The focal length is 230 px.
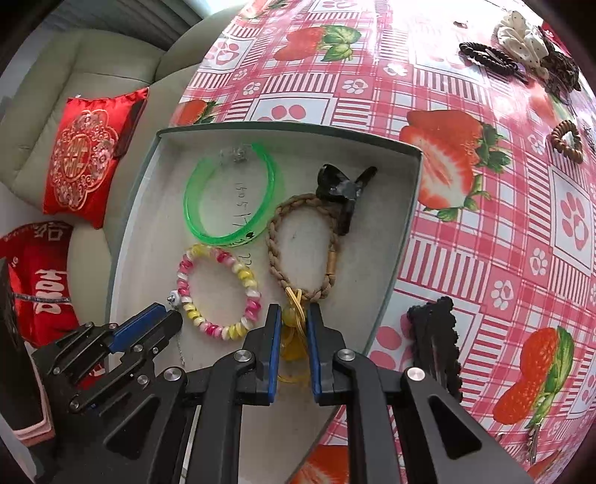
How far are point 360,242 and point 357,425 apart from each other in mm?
94

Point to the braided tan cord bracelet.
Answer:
[301,245]

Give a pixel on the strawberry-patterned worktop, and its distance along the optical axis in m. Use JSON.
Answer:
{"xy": [465, 223], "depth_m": 0.105}

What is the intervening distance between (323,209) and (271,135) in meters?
0.056

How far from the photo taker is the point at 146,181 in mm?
171

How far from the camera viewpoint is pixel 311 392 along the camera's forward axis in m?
0.122

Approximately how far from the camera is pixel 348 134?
4.02 inches

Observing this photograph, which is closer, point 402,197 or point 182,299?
point 402,197

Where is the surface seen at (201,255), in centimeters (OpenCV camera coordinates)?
(-6.4, 0.1, 15.5)

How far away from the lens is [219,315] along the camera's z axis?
5.85 inches

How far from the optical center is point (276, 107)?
0.521 ft

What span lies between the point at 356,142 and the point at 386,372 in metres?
0.105

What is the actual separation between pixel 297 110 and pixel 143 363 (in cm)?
20.6

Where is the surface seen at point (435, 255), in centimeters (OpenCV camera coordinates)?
(8.1, 0.1, 11.1)

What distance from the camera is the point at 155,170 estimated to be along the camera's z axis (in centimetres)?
17.5

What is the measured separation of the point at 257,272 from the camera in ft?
0.465

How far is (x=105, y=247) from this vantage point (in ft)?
1.413

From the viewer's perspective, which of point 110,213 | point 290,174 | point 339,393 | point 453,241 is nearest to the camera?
point 339,393

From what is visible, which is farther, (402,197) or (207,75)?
(207,75)
